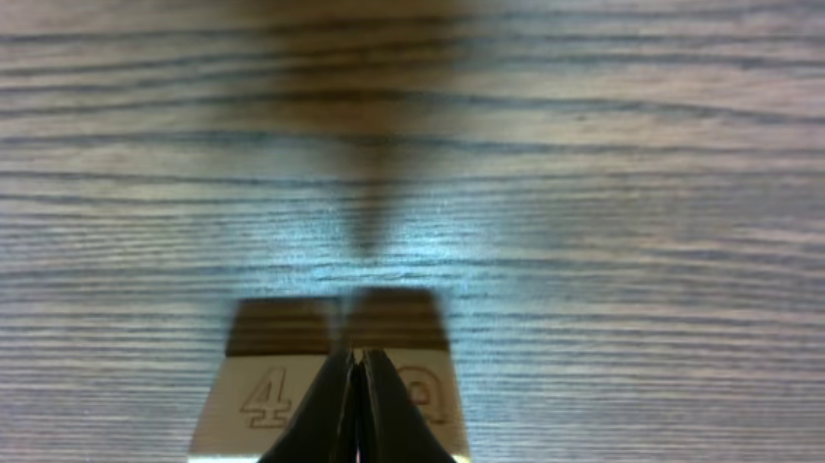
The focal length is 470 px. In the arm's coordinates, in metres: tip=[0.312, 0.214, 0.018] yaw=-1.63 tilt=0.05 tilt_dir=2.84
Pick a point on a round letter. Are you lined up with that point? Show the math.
Round letter: at (426, 394)
Where the gripper would land: (357, 293)
Error right in the picture ~ 0.017 m
Error up in the picture ~ -0.018 m
Picture right, in the arm's axes = (cos(yaw), sin(yaw)) = (cos(-1.63), sin(-1.63)) = (-0.059, -0.998)
Picture up, in the arm's axes = (-sin(yaw), cos(yaw)) = (0.998, -0.059)
Move = error right * picture right + error up * picture up = 0.017 * (-0.059, -0.998) + (-0.018) * (0.998, -0.059) = (-0.019, -0.016) m
Goal = tip + move = (0.312, 0.214) + (-0.019, -0.016) = (0.293, 0.198) m
Distance to move = sqrt((-0.019)**2 + (-0.016)**2) = 0.025 m
Lined up (within 0.02 m)? 0.025 >= 0.02, so no
